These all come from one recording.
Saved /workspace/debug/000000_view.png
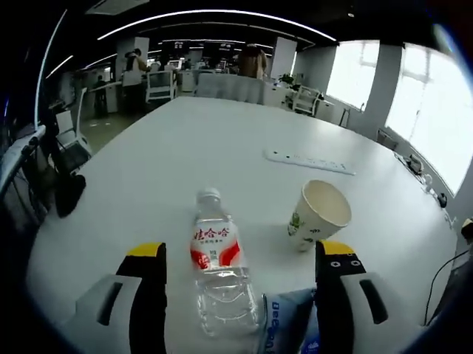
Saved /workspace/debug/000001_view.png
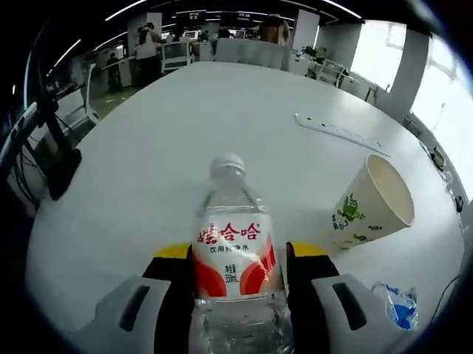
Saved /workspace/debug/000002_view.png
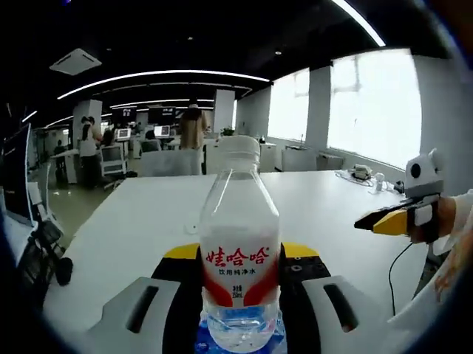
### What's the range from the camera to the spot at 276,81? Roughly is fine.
3980 mm

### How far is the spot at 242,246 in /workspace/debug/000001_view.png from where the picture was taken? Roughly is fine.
75 mm

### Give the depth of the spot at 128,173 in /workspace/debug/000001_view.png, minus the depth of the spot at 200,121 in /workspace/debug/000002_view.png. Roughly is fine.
-2302 mm

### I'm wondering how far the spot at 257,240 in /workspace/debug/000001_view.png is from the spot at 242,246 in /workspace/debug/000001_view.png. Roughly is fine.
9 mm

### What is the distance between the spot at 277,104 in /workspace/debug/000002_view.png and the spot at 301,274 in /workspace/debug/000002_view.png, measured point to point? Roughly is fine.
4615 mm

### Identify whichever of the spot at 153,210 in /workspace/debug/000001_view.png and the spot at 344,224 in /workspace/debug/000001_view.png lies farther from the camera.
the spot at 153,210 in /workspace/debug/000001_view.png

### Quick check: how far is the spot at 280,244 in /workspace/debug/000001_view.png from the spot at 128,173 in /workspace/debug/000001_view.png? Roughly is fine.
194 mm

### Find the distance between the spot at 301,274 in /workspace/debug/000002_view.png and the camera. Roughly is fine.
62 mm

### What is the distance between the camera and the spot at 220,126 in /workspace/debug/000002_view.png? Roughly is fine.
5701 mm

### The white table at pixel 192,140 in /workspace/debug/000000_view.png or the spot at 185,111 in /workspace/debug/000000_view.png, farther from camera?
the spot at 185,111 in /workspace/debug/000000_view.png

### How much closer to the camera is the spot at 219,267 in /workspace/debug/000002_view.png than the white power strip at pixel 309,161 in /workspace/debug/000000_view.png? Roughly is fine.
313 mm

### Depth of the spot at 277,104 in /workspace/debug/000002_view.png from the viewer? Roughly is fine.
4059 mm

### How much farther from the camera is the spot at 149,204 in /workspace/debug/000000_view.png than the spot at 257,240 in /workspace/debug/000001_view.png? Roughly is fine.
130 mm

